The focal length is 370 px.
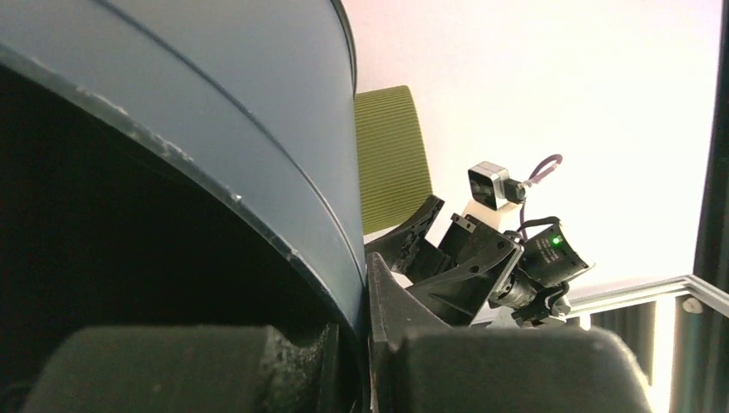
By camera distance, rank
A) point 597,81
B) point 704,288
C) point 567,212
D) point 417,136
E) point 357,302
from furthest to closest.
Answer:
point 704,288, point 567,212, point 597,81, point 417,136, point 357,302

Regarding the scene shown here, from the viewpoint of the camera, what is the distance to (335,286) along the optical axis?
8.1cm

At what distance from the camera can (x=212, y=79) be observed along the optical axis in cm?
7.1

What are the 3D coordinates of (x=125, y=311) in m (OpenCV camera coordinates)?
(-0.110, 0.046, 0.167)

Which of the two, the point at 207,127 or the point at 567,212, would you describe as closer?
the point at 207,127

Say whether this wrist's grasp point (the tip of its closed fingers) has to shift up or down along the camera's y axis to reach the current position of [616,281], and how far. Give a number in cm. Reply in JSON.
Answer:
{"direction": "down", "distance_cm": 17.4}

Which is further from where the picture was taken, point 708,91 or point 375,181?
point 708,91

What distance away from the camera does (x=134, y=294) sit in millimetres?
170

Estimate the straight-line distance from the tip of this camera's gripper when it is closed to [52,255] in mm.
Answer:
137

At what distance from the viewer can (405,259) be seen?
43.2 centimetres

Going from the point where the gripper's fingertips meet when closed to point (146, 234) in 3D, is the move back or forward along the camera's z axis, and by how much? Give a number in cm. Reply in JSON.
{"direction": "forward", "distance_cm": 2.5}

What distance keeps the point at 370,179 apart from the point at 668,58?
0.746 meters

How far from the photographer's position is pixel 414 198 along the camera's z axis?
0.548 metres

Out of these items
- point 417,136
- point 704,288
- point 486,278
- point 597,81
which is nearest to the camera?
point 486,278

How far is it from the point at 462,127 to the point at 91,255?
0.741 metres

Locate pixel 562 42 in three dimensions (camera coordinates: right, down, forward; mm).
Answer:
(405, -347, 755)

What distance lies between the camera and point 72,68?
0.051m

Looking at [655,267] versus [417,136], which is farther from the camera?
[655,267]

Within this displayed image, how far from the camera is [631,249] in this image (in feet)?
3.141

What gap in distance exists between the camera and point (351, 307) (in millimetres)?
85

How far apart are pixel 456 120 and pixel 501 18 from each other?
0.212 meters

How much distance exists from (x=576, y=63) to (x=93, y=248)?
0.892 m

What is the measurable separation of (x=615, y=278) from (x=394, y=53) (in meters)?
0.829

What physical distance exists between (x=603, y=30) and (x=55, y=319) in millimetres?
958

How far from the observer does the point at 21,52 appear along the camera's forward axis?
0.048 m

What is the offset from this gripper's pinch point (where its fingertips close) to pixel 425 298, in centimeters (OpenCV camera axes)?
(5.6, 6.0, 18.4)

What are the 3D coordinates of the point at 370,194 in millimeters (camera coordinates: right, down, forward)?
(6, -24, 539)
